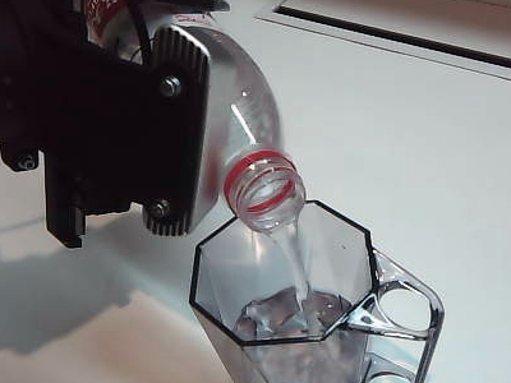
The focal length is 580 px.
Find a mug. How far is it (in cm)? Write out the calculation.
Location: (321, 361)
Endpoints: (226, 369), (402, 268)
Span in pixels = sqrt((402 - 226)^2 + (369 - 268)^2) = 203 px
True span ≈ 9.0 cm
Distance = focal length * true span / span in pixels = 580 * 9.0 / 203 = 25.7 cm
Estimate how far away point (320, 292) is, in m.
0.300
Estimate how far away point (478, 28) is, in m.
0.531
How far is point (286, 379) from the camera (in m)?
0.251
